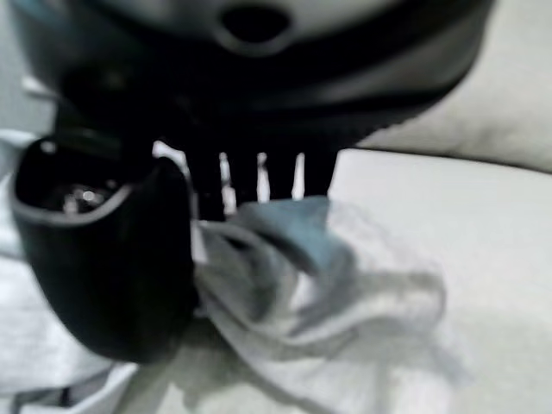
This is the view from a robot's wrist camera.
Estimate depth: the spot at x=481, y=120. Report lengths in centimeters.
40.3
Estimate depth: the spot at x=373, y=344. Report lengths in centimeters.
12.3
Estimate depth: the spot at x=149, y=351. Report lengths in centimeters.
8.0
Estimate depth: the spot at x=419, y=343. Report lengths in centimeters.
11.6
Estimate depth: the spot at x=216, y=261. Report lengths in centimeters.
10.3
Estimate depth: the spot at x=442, y=352. Report lengths in centimeters.
11.6
Report the depth value at the spot at x=340, y=134. Report lengths in centimeters.
6.5
